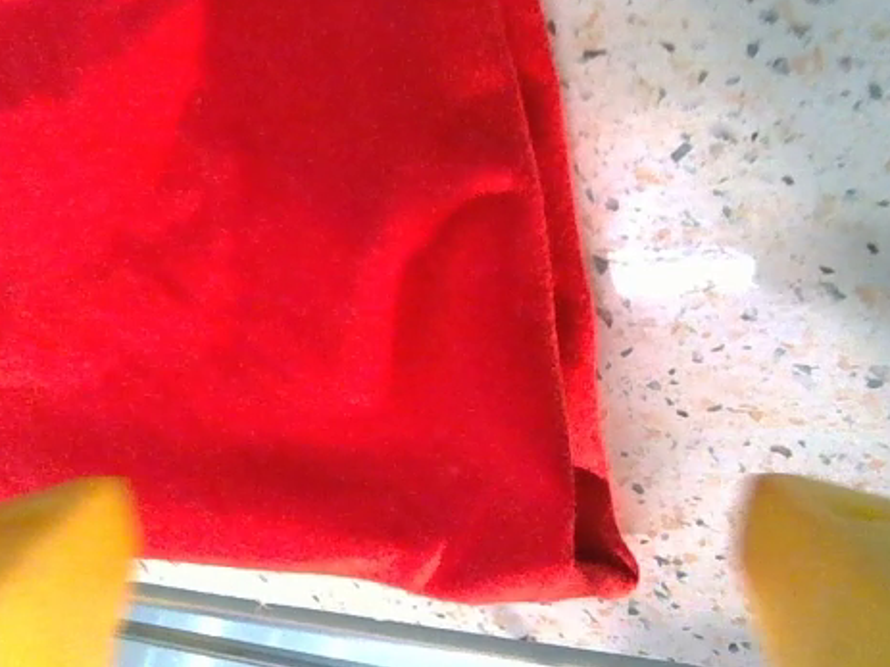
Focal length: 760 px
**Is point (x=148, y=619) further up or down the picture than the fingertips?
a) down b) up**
a)

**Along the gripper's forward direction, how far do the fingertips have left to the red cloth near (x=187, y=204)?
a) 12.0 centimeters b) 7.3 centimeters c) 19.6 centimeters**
b)

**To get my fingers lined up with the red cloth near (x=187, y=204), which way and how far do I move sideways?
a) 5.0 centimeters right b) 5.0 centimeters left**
b)

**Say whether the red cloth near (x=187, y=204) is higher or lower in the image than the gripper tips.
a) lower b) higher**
b)

